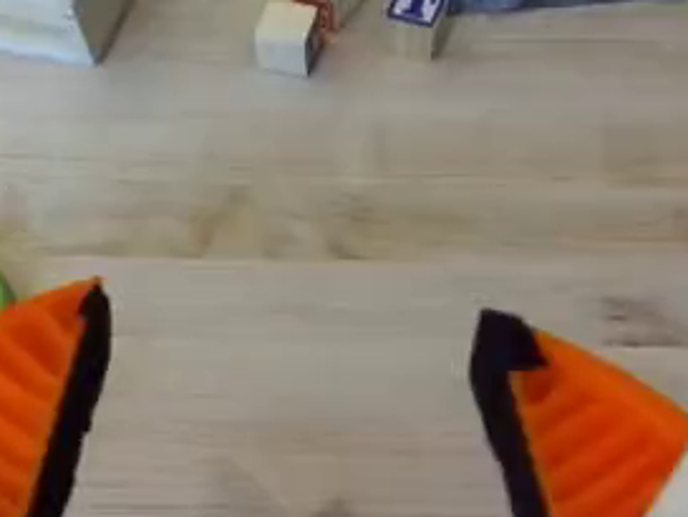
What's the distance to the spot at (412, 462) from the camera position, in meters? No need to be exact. 0.44 m
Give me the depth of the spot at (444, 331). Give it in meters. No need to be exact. 0.47 m
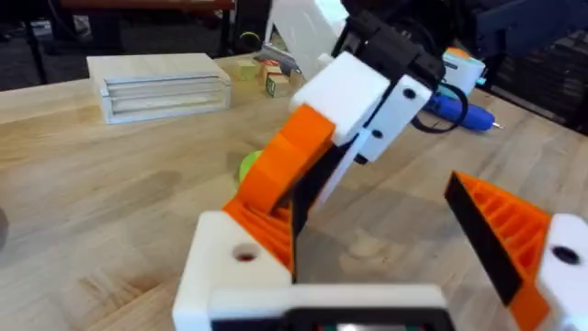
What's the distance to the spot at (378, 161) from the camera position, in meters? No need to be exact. 0.52 m
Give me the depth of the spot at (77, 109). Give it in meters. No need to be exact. 0.47 m
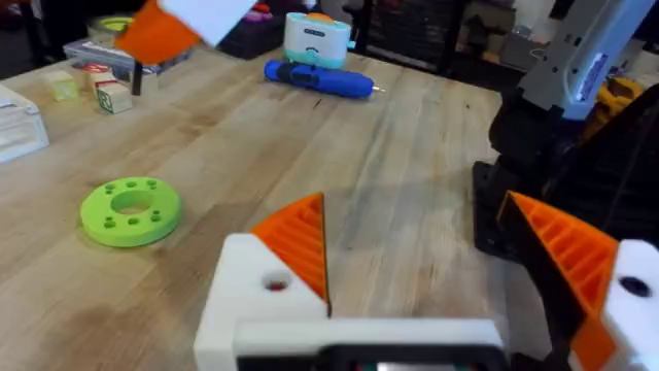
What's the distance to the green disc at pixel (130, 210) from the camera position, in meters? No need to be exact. 0.38 m
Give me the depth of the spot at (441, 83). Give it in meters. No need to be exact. 0.87 m
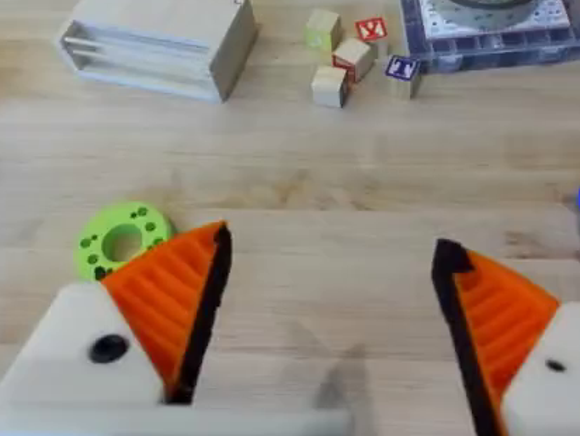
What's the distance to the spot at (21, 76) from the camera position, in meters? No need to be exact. 0.62 m
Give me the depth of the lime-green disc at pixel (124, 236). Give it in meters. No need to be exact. 0.50 m
